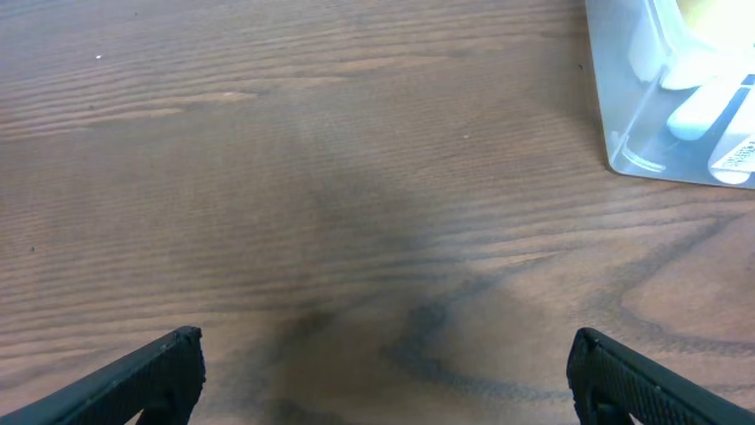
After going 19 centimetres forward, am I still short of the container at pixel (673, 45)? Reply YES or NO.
NO
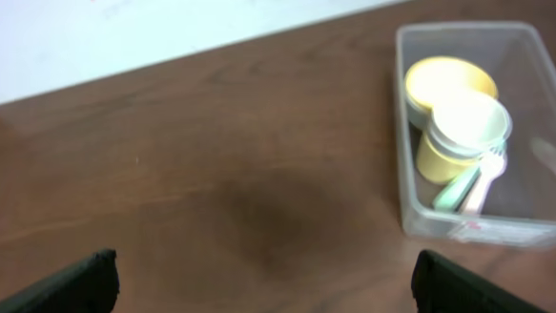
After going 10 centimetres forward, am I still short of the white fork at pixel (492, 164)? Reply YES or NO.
YES
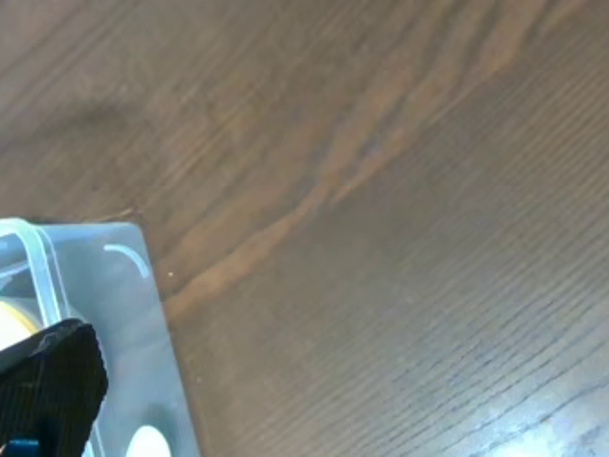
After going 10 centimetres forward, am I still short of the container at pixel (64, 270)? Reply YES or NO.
YES
